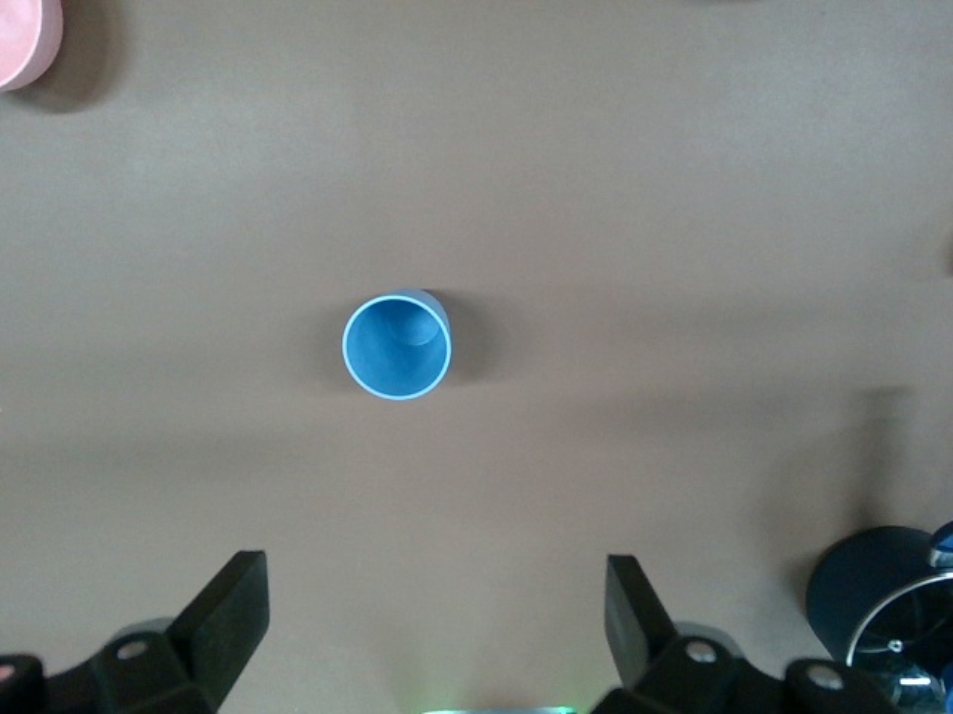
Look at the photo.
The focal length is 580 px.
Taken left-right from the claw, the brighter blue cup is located 6 centimetres left.
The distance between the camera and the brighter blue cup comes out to 52 centimetres.
